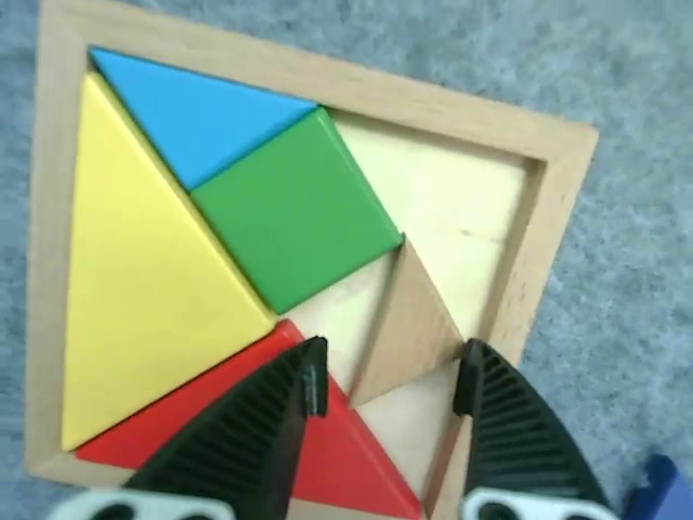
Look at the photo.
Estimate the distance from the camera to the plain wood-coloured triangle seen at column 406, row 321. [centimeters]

~13.7 cm

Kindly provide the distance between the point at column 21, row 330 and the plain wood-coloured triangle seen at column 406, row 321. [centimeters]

~11.2 cm

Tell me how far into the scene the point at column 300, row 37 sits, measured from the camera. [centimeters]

~12.3 cm

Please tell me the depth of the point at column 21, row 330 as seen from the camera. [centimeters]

~14.3 cm

